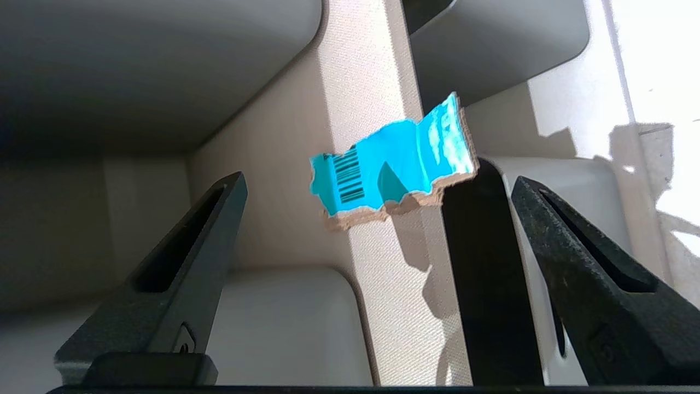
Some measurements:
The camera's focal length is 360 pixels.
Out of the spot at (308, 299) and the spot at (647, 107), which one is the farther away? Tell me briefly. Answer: the spot at (647, 107)
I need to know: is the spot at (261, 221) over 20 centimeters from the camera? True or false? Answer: True.
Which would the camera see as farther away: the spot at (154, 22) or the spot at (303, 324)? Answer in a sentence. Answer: The spot at (303, 324) sits farther back.
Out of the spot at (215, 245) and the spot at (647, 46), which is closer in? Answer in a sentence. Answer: Pretty sure it's the spot at (215, 245).
